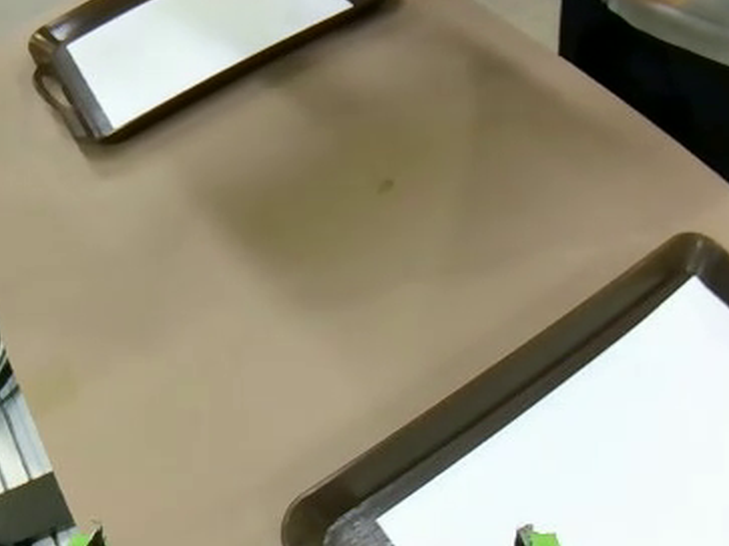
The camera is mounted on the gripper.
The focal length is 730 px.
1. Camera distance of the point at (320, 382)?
52.4 cm
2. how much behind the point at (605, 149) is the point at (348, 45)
12.8 cm
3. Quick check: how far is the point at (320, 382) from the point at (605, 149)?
32.8 cm
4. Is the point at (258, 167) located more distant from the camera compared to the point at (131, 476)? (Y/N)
Y
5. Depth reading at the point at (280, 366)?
53.5 cm
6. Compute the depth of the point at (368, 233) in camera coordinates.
59.7 cm
